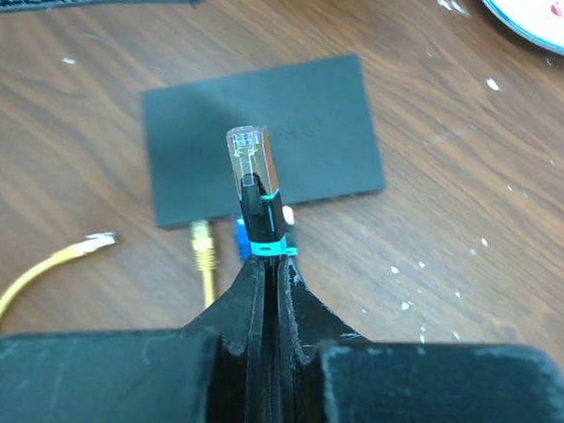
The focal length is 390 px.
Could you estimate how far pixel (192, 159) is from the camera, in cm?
about 27.0 cm
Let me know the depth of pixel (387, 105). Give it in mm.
about 298 mm
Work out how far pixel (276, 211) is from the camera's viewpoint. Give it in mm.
about 128 mm
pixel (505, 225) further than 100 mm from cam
yes
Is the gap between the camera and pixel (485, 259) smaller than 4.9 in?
no
